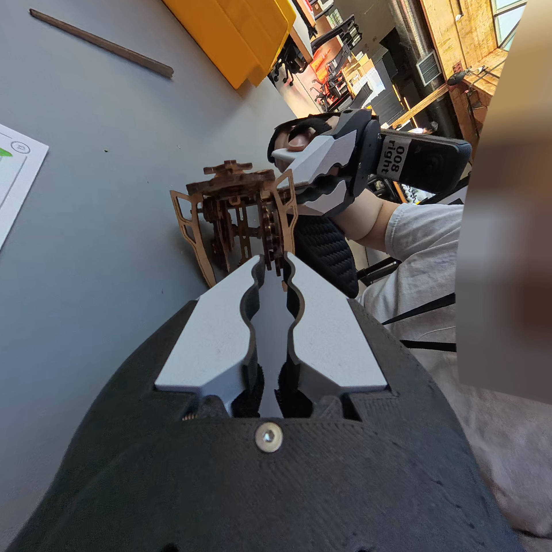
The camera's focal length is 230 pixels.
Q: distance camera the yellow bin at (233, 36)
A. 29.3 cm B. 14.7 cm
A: A
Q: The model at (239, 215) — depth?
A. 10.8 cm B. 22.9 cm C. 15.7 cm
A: C
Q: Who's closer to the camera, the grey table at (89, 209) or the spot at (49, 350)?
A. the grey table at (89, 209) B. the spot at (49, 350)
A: B
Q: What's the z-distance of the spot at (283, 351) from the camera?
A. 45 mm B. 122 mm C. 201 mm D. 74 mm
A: C
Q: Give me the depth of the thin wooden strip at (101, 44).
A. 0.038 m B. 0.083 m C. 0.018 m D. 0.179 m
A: D
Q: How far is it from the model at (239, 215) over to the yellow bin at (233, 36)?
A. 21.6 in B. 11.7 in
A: B
